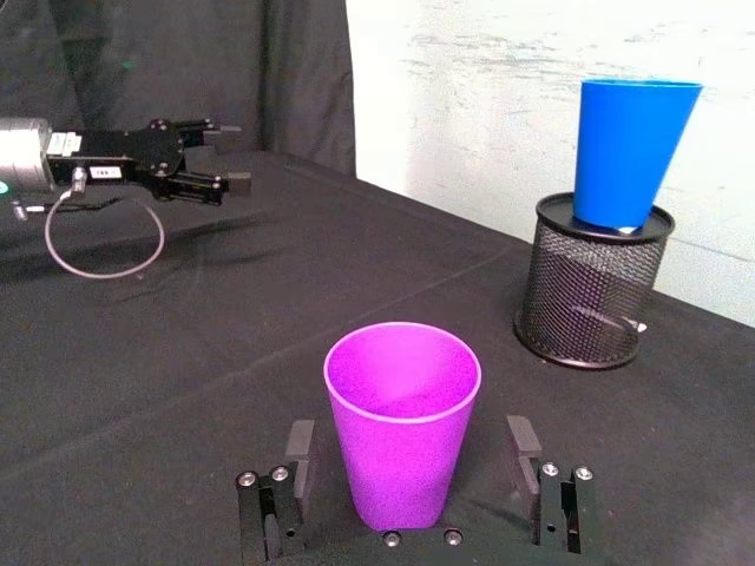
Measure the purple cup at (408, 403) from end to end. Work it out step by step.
True span ≈ 9.2 cm
Edge pixels: (390, 322), (436, 521)
Span in the image = √((436 − 390)² + (521 − 322)²) = 204 px
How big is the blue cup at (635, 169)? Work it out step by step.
True span ≈ 8.3 cm
Edge pixels: (631, 227), (642, 81)
Span in the image = √((642 − 631)² + (227 − 81)²) = 146 px
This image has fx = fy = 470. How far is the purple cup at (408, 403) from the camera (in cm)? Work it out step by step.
Distance = focal length × true span / span in the image = 470 × 9.2 / 204 = 21.2 cm
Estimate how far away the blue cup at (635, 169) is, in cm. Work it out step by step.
Distance = focal length × true span / span in the image = 470 × 8.3 / 146 = 26.7 cm
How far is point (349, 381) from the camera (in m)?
0.21
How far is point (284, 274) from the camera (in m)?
0.44
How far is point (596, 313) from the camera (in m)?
0.29
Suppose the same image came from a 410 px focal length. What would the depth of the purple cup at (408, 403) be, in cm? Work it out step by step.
Distance = focal length × true span / span in the image = 410 × 9.2 / 204 = 18.5 cm
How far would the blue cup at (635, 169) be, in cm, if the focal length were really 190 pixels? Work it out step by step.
Distance = focal length × true span / span in the image = 190 × 8.3 / 146 = 10.8 cm
